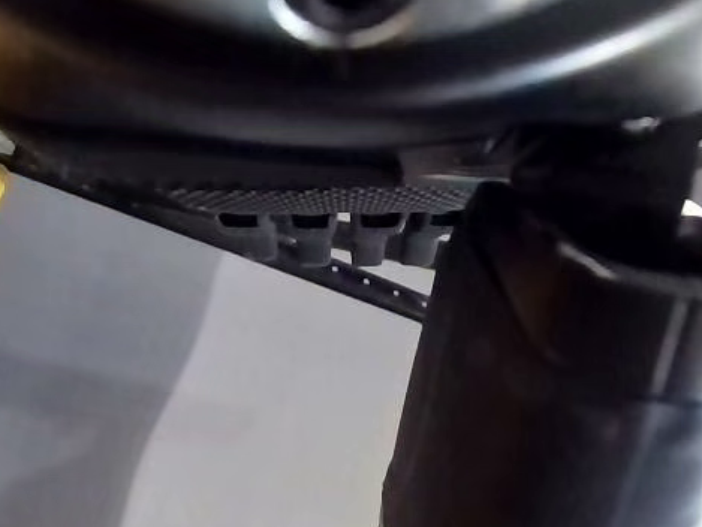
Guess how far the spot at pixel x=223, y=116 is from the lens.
around 0.049 m
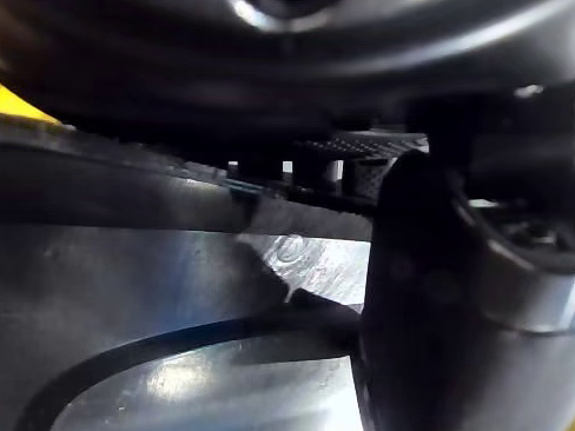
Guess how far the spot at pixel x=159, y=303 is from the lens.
around 0.076 m
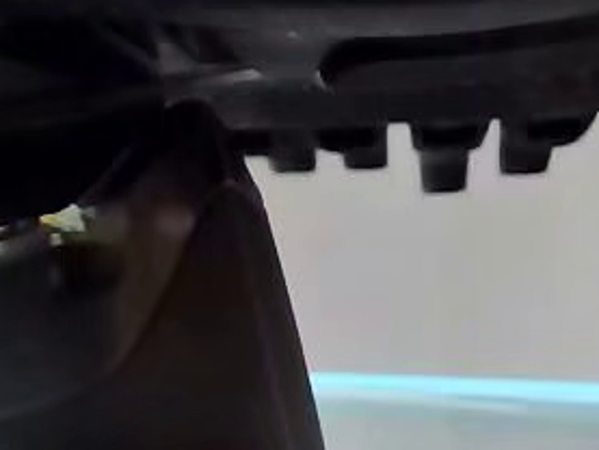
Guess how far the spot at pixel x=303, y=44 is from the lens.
around 0.070 m
